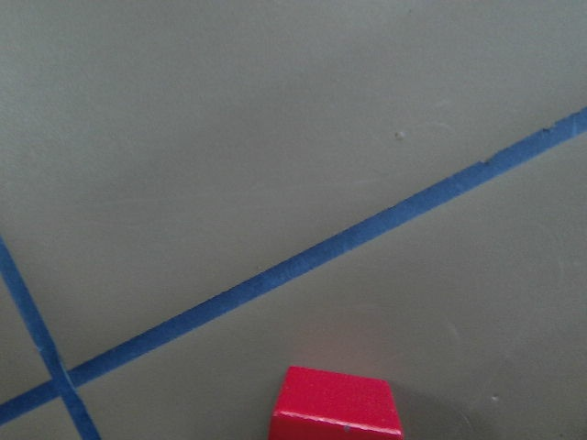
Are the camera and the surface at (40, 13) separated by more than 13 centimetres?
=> Yes
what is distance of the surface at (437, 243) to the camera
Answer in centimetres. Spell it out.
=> Twenty centimetres
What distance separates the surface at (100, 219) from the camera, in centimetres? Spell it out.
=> Twenty-one centimetres
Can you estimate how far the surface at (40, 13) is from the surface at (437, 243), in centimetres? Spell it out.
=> Twenty-three centimetres
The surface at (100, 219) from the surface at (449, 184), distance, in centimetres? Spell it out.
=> Seventeen centimetres
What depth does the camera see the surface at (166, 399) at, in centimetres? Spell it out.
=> Twenty-one centimetres
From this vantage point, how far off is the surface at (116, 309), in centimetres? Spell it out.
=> Twenty-one centimetres
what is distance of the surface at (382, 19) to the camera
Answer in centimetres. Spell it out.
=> Twenty centimetres
